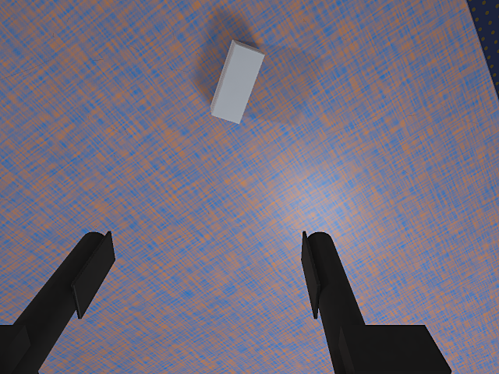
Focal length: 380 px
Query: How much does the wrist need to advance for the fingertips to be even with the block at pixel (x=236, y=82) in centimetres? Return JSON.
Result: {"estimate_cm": 22.2}
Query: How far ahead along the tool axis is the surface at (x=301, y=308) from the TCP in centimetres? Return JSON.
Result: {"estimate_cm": 28.9}
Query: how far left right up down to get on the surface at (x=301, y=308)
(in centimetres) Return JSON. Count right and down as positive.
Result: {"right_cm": 8.7, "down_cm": 27.3}
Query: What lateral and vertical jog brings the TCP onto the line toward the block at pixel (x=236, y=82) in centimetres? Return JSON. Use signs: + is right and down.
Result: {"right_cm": 0.5, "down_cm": -3.4}
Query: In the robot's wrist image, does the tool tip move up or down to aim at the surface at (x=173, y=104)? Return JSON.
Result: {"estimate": "up"}
